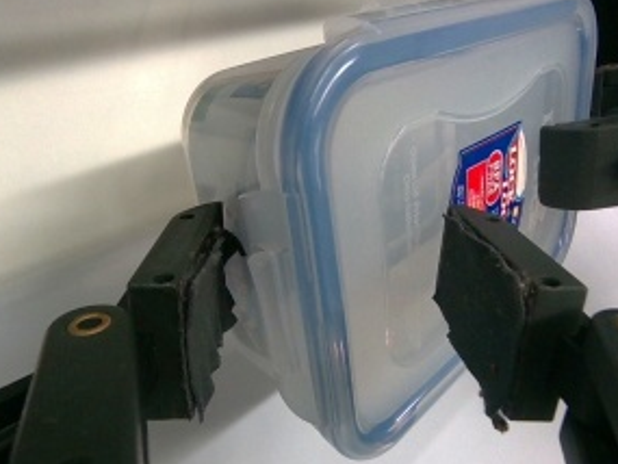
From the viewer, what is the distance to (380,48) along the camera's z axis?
0.282ft

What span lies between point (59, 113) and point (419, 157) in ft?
0.487

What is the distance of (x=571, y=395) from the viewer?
7.2 cm

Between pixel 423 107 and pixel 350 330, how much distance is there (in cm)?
4.9

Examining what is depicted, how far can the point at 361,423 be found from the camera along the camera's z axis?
0.113 m

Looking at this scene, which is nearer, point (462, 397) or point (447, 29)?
point (447, 29)

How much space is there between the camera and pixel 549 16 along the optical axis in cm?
12.6

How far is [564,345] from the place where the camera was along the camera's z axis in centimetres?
7.2

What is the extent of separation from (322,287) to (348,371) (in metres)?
0.022

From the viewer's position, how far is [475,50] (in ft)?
0.345

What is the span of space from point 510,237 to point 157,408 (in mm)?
68

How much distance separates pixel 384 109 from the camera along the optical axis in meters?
0.091

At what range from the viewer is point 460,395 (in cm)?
21.2

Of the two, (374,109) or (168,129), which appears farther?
(168,129)

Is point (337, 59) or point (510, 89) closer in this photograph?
point (337, 59)

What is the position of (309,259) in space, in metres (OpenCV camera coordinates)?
(0.000, 0.005, 0.088)

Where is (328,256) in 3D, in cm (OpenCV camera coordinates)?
(0.4, 0.5, 8.9)

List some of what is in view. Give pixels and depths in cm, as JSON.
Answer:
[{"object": "box", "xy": [395, 215], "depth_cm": 10.2}]
